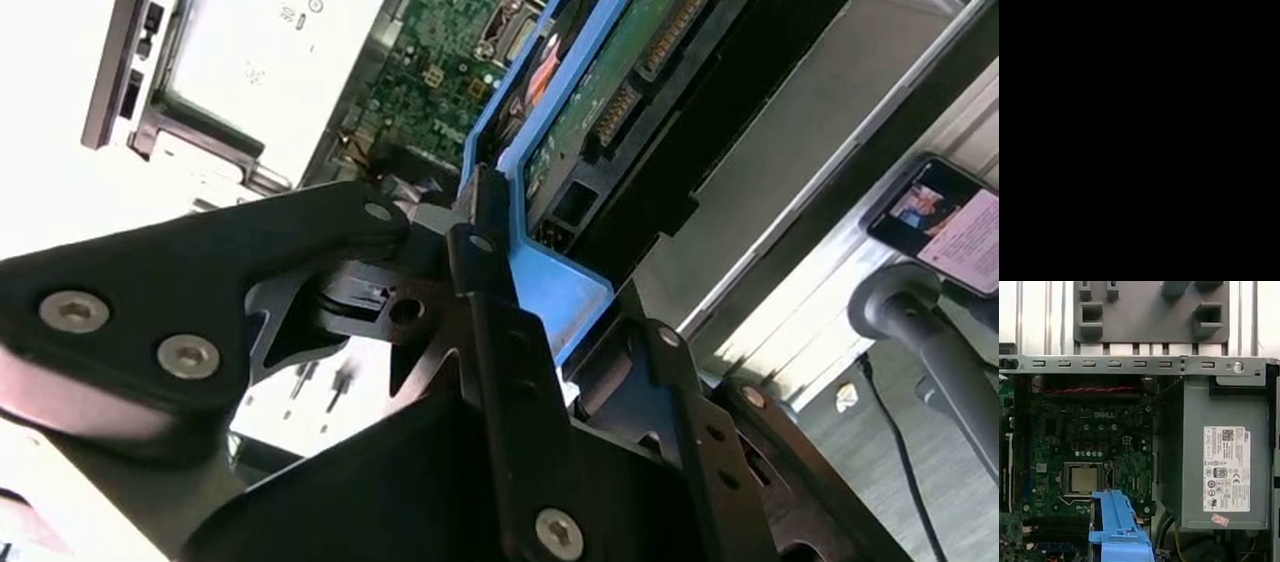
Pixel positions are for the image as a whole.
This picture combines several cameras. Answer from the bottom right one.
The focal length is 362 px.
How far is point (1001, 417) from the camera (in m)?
0.465
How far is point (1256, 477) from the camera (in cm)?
32.5
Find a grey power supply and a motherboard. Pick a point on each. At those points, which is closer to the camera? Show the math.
Grey power supply: at (1225, 465), depth ≈ 32.7 cm
Motherboard: at (1079, 456), depth ≈ 46.9 cm
Comparison: 32.7 < 46.9
Closer: grey power supply
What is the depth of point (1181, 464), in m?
0.337
